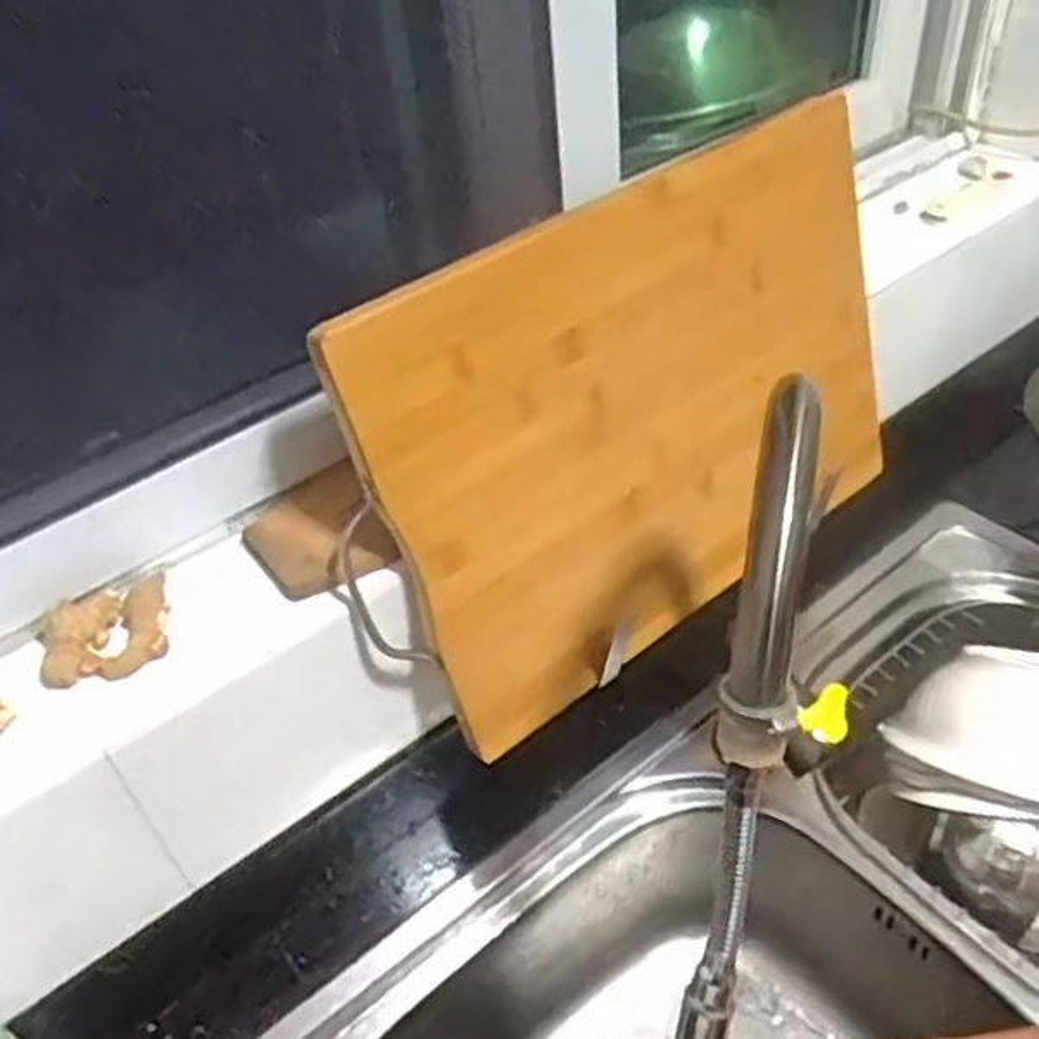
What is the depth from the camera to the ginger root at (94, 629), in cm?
51.7
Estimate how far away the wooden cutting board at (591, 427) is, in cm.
61.3
